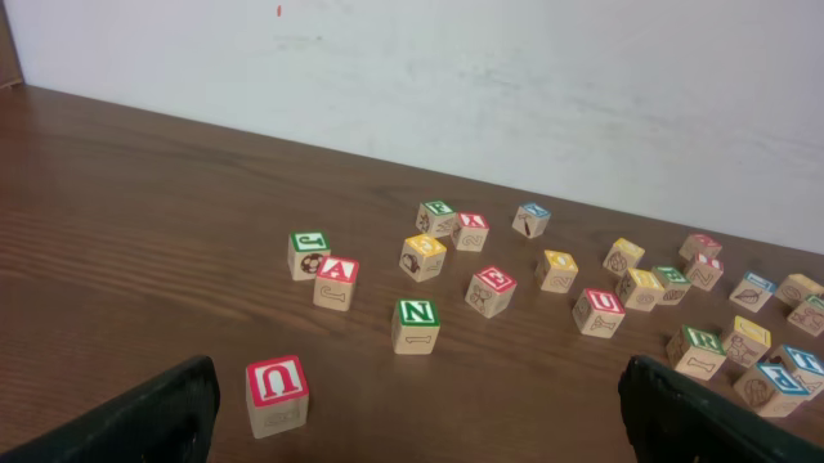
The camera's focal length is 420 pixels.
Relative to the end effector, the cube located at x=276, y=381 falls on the left.
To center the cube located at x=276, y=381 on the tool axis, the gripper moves 7.9cm left and 11.0cm down.
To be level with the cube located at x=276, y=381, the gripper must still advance 10.6cm.
